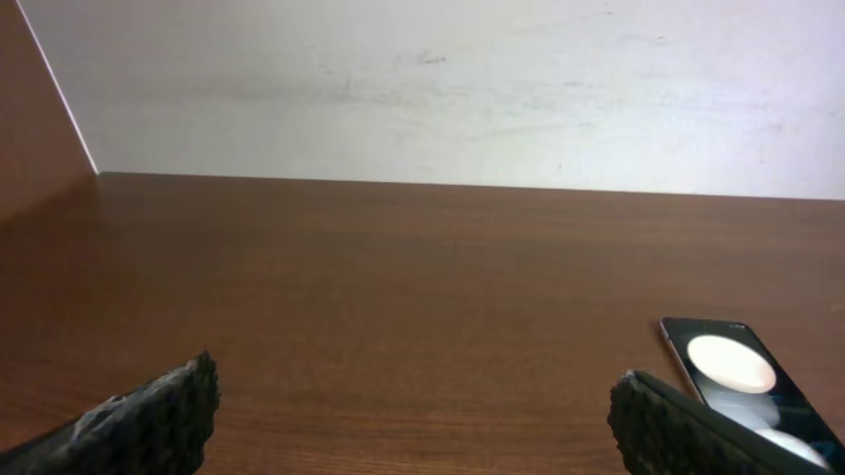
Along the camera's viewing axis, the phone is 30.5 centimeters out.
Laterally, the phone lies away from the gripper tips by 22.9 centimeters to the right.
